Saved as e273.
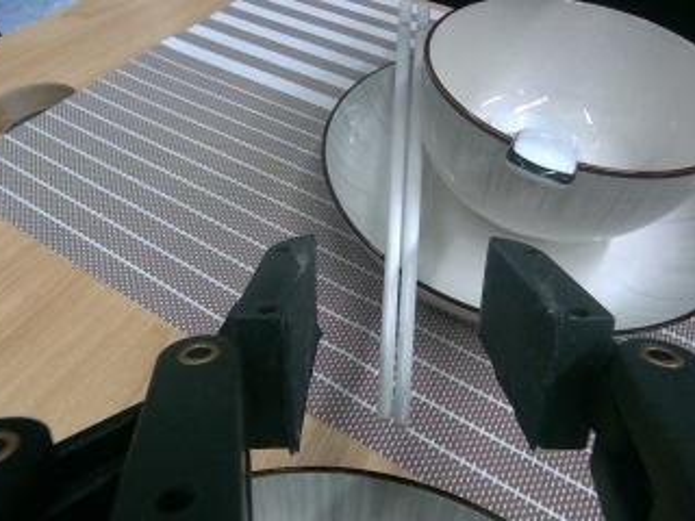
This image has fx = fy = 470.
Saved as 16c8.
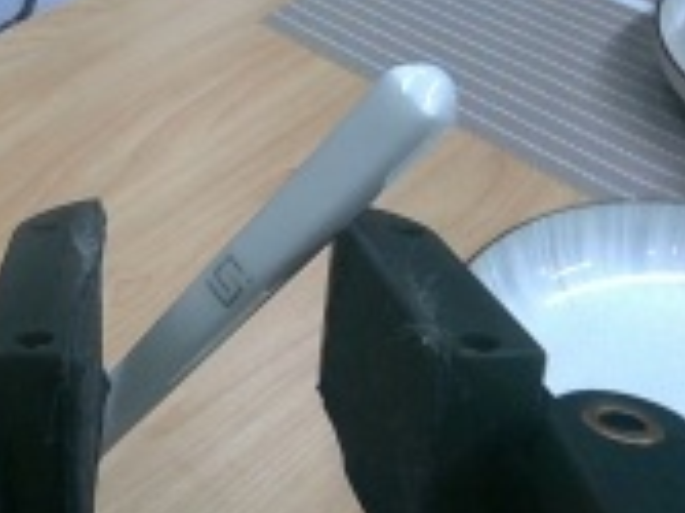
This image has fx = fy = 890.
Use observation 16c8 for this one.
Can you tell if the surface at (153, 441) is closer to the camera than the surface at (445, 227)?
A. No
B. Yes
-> B
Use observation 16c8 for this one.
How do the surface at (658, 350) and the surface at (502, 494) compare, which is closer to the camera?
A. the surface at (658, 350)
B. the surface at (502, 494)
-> B
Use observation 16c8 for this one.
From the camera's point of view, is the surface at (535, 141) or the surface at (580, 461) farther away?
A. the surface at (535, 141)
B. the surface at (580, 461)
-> A
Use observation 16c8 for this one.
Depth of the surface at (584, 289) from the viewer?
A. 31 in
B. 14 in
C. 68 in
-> B
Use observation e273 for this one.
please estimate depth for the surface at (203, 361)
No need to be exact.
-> 3 in
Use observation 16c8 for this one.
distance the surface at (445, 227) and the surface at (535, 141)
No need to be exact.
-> 3 in
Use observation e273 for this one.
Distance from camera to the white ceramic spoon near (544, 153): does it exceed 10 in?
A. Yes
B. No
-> B
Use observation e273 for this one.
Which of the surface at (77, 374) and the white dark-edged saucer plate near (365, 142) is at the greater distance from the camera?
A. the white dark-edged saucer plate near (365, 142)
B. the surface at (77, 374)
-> A
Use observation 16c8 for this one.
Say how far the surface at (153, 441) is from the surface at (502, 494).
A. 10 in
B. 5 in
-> A
